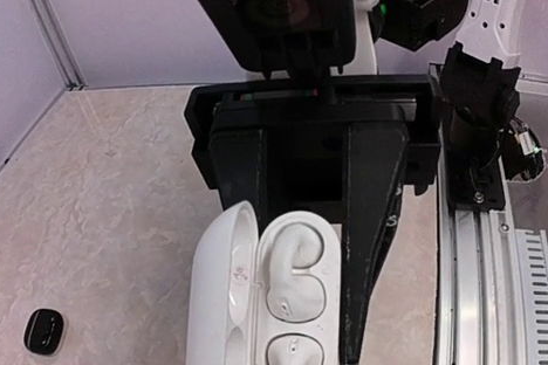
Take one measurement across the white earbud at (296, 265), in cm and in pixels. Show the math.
True span ≈ 2.6 cm
Endpoints: (296, 225), (296, 322)
Span in the image = 322 - 225 = 97 px
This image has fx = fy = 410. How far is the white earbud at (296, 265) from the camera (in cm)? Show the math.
Distance from the camera = focal length * true span / span in the image = 410 * 2.6 / 97 = 11.0 cm
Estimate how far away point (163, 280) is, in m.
0.433
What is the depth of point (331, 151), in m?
0.149
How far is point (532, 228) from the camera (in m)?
0.412
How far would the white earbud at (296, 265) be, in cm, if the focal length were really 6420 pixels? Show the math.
Distance from the camera = focal length * true span / span in the image = 6420 * 2.6 / 97 = 172.1 cm
